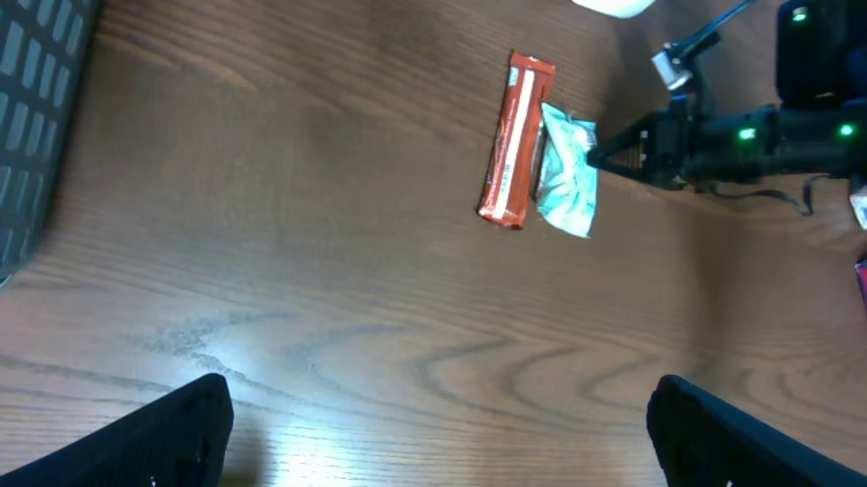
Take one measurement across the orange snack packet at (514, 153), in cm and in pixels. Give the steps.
Actual span ≈ 17.6 cm
Edges: (499, 224), (535, 59)
Span in pixels = √((535 − 499)² + (224 − 59)²) = 169 px
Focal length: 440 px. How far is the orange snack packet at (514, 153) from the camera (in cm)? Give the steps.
Distance from the camera = focal length × actual span / span in pixels = 440 × 17.6 / 169 = 45.8 cm
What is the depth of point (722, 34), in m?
0.541
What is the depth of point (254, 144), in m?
0.374
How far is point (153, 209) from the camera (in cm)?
35.2
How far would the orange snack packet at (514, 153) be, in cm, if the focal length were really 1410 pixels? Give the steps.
Distance from the camera = focal length × actual span / span in pixels = 1410 × 17.6 / 169 = 146.8 cm
